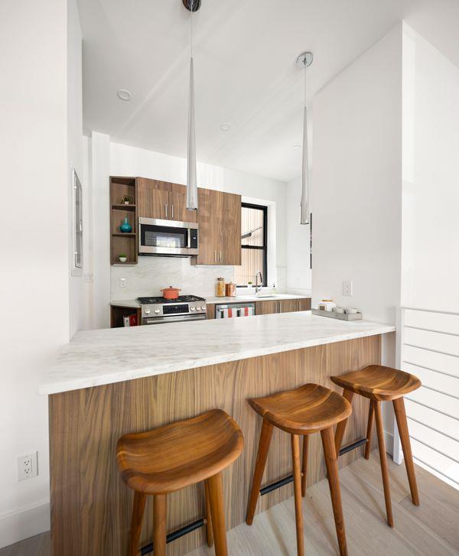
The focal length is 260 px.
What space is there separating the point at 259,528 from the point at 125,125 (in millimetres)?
3555

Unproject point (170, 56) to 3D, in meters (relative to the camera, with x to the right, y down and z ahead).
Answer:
(-0.44, -1.65, 1.96)

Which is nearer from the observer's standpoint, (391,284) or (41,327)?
(41,327)

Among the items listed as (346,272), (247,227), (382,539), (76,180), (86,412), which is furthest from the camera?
(247,227)

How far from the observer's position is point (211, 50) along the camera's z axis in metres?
1.89

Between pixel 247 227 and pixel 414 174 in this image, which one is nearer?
pixel 414 174

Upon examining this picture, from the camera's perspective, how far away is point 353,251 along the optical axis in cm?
201

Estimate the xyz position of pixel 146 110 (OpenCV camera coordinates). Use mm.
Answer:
(-828, -1670, 2627)

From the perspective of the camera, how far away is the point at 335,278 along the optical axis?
2.16 meters

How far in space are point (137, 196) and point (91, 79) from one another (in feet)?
3.76

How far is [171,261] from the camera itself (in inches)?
143

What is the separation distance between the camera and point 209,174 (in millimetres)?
3949

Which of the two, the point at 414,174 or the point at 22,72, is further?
the point at 414,174

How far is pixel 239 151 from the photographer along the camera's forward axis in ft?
11.5

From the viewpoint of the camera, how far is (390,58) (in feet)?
5.73

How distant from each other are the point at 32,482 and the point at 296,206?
443cm

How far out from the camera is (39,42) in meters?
1.27

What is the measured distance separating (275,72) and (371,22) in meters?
0.68

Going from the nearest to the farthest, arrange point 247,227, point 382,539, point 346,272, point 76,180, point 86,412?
1. point 86,412
2. point 382,539
3. point 76,180
4. point 346,272
5. point 247,227

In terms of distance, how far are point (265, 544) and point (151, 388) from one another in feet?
3.00

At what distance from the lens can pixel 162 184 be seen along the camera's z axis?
3279mm

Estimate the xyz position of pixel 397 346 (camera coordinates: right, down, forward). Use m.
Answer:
(1.10, 0.45, 1.73)

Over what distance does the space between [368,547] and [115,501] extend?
1.13 m
